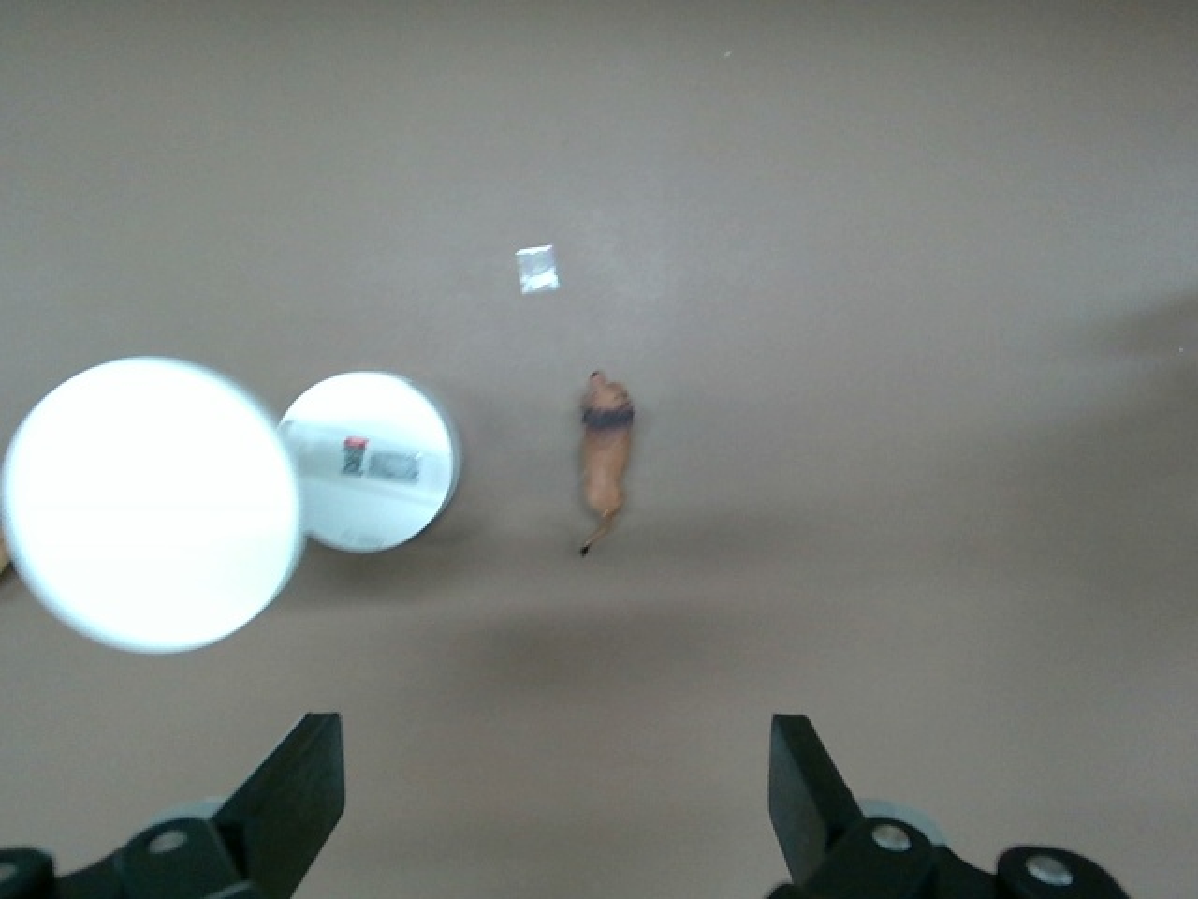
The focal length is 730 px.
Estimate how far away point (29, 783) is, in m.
0.525
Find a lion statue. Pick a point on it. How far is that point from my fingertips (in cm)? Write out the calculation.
Where the fingertips would meet: at (559, 732), depth ≈ 16.4 cm
Lion statue: at (603, 461), depth ≈ 46.9 cm
Forward = object depth - fingertip depth = 46.9 - 16.4 = 30.5 cm
Right of the fingertips ≈ 1.0 cm
Down from the fingertips ≈ -6.0 cm
Straight-line distance = √(forward² + right² + down²) = √(30.5² + 1.0² + (-6.0)²) = 31.1 cm
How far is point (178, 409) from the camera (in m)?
0.284
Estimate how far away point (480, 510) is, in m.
0.514
